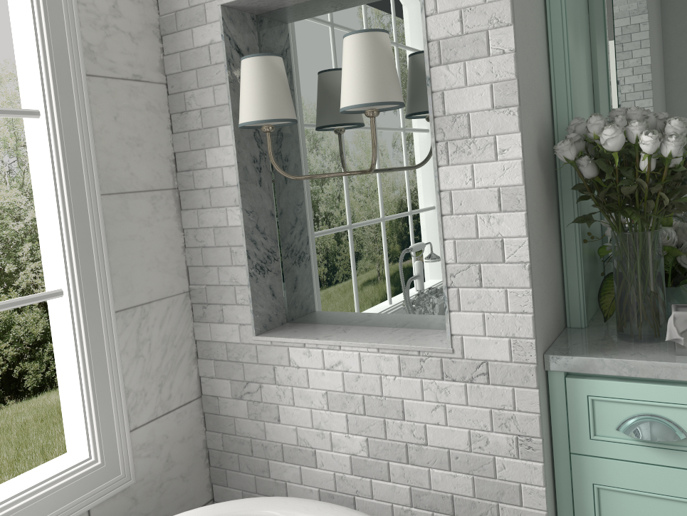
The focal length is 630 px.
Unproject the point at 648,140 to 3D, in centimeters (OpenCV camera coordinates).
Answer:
(75, -29, 153)

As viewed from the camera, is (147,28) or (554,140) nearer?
(554,140)

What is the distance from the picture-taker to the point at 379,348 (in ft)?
6.21

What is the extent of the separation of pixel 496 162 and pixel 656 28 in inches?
37.3

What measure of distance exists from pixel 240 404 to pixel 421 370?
72 centimetres

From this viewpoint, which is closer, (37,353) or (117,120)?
(117,120)

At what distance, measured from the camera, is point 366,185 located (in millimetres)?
2036

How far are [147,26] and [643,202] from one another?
1643mm

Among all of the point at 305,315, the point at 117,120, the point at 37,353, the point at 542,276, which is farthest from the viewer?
the point at 37,353

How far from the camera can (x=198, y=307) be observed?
225 cm

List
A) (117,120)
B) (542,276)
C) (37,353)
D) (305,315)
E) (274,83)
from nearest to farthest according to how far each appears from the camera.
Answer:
(542,276)
(274,83)
(117,120)
(305,315)
(37,353)

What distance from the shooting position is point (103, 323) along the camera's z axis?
6.37 ft

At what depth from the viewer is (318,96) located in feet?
6.81

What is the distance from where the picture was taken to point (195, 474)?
228 centimetres

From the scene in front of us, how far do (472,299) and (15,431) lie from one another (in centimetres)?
686

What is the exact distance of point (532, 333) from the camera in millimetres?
1650

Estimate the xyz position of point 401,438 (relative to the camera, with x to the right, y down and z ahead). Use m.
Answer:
(0.17, 0.54, 1.90)

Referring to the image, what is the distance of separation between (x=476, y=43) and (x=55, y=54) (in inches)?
46.9

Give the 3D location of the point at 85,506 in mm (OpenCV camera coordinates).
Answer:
(-755, 724, 1885)

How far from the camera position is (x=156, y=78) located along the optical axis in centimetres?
213

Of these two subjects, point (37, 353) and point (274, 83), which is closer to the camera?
point (274, 83)

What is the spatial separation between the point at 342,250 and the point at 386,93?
0.63m

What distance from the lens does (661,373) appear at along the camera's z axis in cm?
157
